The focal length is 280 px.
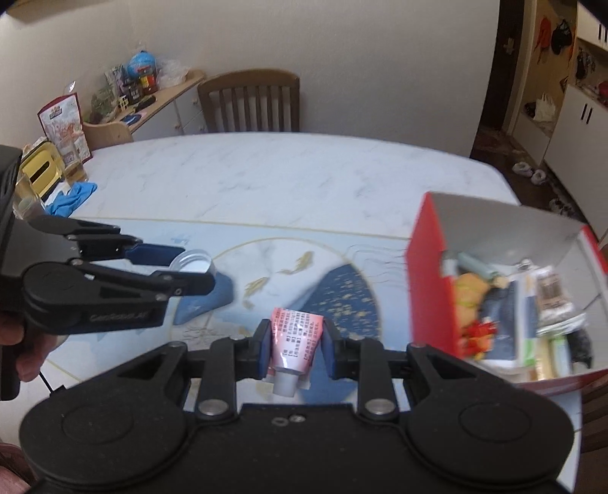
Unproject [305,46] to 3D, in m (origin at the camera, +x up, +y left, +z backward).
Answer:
(0.886, -0.029, -0.936)

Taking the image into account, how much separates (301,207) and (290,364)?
343 millimetres

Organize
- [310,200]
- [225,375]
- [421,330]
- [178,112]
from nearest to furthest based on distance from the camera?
[225,375] → [421,330] → [310,200] → [178,112]

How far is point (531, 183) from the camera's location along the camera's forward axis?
5.763ft

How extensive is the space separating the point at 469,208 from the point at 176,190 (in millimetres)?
490

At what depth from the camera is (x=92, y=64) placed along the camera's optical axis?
2.249 ft

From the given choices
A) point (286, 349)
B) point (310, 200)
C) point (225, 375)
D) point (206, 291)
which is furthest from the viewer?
point (310, 200)

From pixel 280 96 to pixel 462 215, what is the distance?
103.5 cm

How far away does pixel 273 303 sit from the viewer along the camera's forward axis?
33.4 centimetres

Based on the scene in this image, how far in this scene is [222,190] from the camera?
483 mm

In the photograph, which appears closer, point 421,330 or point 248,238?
point 421,330

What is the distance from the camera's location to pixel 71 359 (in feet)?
0.919

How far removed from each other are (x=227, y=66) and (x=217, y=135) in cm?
69.8

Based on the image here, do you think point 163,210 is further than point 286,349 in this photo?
Yes

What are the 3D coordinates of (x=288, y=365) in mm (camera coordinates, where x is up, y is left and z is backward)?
(-48, 5, -123)

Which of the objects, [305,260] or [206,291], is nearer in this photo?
[206,291]

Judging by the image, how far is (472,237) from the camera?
0.319 m

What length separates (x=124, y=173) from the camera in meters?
0.567

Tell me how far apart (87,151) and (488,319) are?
1025 mm

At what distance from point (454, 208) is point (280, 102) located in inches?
40.75

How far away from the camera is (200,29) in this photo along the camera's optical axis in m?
0.875

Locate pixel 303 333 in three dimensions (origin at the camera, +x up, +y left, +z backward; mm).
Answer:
(-35, -2, -131)

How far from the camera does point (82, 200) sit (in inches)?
20.23
